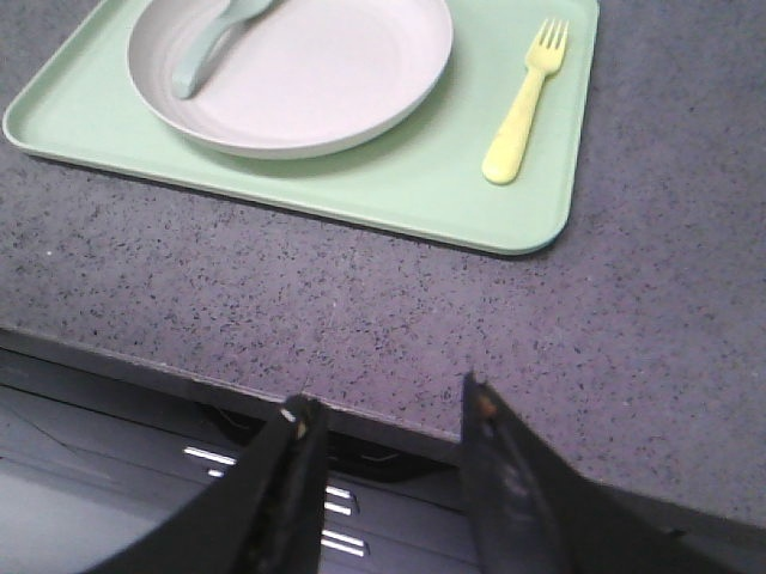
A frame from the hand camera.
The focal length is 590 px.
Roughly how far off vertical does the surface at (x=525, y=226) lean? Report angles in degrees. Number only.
87

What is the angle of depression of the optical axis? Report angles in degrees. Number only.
59

